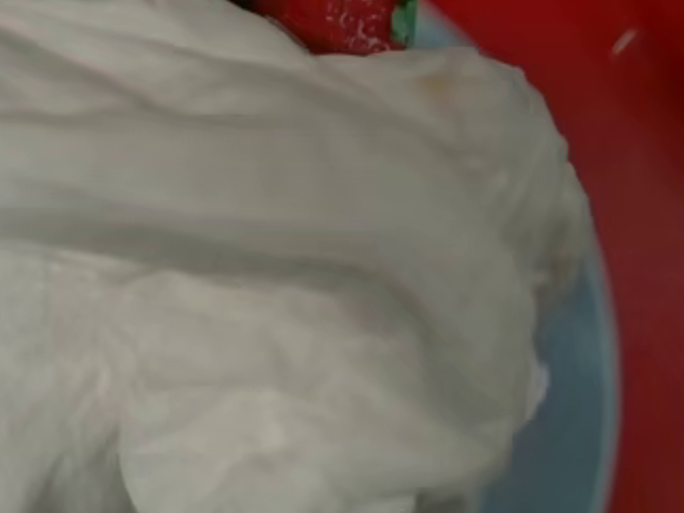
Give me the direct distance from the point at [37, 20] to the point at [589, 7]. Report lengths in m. 0.142
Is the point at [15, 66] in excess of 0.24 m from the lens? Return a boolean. False
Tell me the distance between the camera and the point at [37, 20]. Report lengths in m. 0.149
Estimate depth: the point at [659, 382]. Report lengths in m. 0.181
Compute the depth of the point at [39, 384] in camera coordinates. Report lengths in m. 0.132
